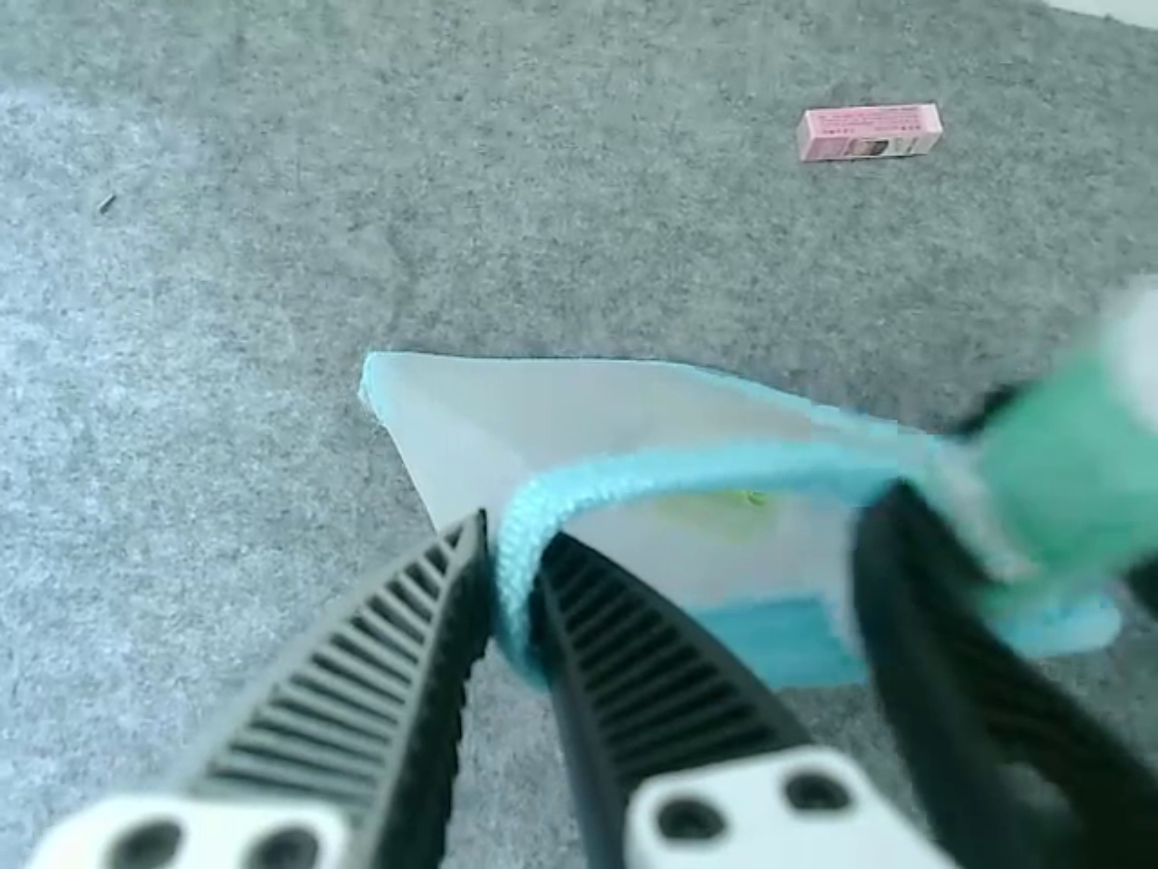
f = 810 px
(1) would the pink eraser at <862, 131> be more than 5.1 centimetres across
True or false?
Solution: false
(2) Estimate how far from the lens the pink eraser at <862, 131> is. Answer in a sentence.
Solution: From where the picture was taken, the pink eraser at <862, 131> is about 0.35 metres away.
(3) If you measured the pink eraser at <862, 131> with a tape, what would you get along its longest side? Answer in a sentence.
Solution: At full length, the pink eraser at <862, 131> measures close to 0.06 metres.
